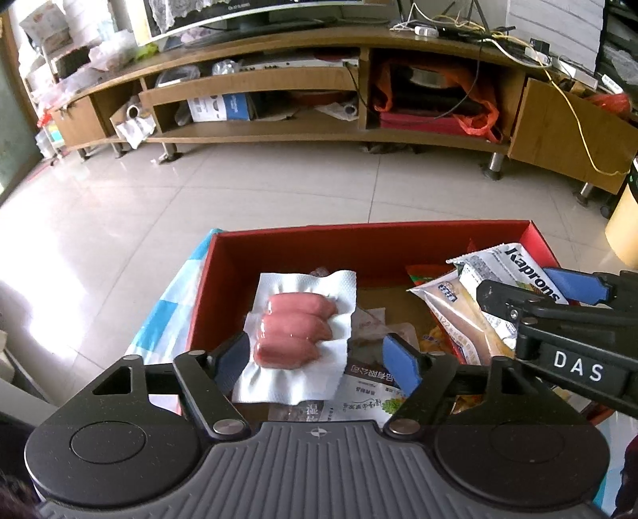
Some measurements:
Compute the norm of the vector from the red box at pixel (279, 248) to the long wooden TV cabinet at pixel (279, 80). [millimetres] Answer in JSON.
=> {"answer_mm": 601}
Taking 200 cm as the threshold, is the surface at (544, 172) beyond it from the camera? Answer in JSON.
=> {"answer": false}
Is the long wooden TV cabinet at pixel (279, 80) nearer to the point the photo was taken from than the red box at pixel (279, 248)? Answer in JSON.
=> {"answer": false}
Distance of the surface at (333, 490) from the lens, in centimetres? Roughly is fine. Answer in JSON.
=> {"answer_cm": 4}
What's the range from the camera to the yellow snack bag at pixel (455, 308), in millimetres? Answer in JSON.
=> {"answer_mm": 170}
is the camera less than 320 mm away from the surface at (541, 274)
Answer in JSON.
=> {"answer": true}
